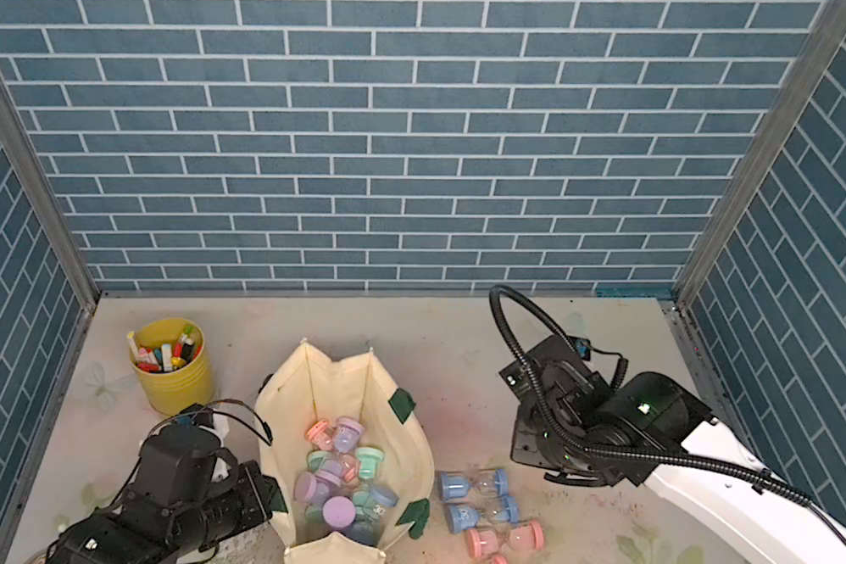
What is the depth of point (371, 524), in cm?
85.6
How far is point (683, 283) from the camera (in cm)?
124.4
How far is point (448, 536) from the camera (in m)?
0.92
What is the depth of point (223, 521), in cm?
62.7
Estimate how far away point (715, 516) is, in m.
0.47
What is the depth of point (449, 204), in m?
1.11
